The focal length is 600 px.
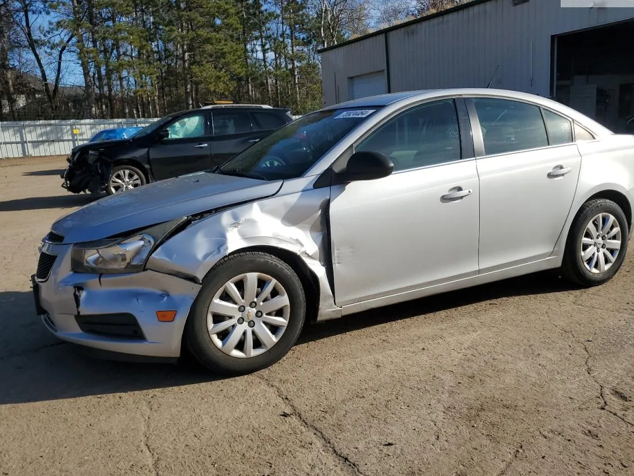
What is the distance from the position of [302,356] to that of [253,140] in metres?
8.05

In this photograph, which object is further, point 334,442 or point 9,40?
point 9,40

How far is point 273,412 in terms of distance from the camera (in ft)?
10.8

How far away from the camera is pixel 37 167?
29.1 metres

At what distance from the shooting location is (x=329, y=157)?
407cm

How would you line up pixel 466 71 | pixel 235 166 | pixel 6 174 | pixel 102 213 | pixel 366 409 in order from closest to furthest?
pixel 366 409 < pixel 102 213 < pixel 235 166 < pixel 466 71 < pixel 6 174

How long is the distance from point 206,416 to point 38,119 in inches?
1737

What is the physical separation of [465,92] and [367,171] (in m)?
1.36

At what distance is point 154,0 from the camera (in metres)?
43.8

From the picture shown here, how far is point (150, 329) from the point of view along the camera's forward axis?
11.4ft

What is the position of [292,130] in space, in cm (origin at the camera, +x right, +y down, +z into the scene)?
(-20, -90, 500)

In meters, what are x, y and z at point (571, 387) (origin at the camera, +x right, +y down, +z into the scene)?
(1.46, 0.86, 3.39)

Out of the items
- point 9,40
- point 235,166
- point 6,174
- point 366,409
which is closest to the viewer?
point 366,409

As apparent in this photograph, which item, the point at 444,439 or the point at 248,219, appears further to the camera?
the point at 248,219

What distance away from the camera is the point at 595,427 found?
2.96 m

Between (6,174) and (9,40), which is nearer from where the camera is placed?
(6,174)

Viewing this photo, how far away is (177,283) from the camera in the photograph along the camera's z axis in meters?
3.52

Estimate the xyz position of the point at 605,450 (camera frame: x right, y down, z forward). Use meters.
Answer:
(1.36, 1.00, 2.76)

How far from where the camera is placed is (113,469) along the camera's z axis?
2.84 meters

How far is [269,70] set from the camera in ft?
170

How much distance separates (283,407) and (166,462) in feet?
2.39

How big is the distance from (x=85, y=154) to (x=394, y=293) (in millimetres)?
9103

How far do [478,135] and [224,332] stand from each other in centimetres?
244
